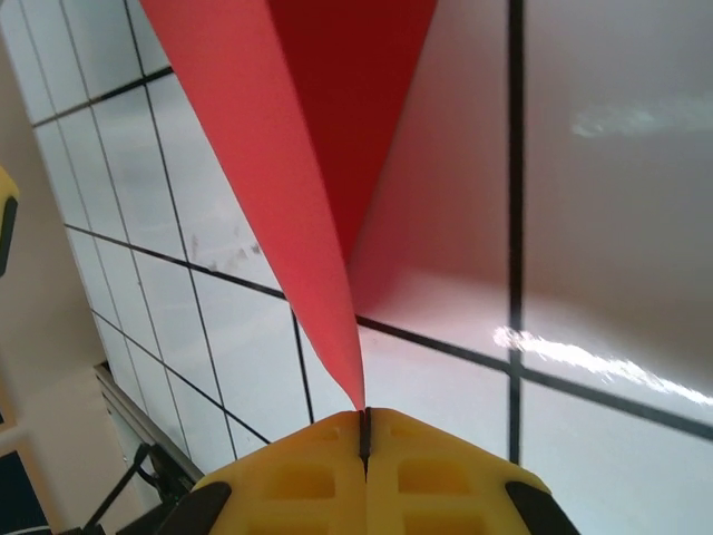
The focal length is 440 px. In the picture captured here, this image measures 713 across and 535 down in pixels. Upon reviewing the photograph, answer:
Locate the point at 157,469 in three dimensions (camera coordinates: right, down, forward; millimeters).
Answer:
(-203, 202, 447)

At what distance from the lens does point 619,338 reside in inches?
3.78

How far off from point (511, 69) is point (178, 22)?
0.096 metres

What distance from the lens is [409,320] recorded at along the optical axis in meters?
0.141

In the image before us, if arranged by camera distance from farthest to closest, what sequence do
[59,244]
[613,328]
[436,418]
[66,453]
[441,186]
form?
[66,453], [59,244], [436,418], [441,186], [613,328]

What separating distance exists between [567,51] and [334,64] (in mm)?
51

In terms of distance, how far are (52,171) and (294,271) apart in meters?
0.427

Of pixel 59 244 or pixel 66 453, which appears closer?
pixel 59 244

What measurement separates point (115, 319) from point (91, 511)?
41.6cm

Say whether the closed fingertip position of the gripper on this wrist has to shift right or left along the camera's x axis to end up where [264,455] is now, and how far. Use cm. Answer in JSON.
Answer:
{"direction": "left", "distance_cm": 1.7}

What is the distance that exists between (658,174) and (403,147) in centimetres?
6.1

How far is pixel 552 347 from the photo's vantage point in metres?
0.108

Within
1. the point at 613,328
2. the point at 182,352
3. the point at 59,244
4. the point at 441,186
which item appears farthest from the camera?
the point at 59,244

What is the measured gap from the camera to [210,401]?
1.006 feet

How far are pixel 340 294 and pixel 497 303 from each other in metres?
0.042

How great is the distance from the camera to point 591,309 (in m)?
0.099

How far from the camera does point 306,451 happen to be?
72 mm

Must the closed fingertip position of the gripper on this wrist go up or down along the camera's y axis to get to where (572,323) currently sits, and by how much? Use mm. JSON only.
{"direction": "up", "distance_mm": 22}

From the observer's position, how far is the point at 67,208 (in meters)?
0.438

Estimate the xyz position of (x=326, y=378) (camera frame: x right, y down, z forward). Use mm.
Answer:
(-12, 45, 186)

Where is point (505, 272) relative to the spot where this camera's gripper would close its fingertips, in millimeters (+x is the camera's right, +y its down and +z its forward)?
(36, -34, 18)

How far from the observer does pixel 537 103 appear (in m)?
0.093

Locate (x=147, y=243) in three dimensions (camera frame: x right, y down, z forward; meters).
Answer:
(-0.141, -0.019, 0.296)

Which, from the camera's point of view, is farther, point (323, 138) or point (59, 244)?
point (59, 244)

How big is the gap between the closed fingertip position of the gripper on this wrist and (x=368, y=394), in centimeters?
7.7

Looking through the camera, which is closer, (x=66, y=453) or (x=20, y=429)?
(x=20, y=429)

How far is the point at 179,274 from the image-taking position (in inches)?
10.68
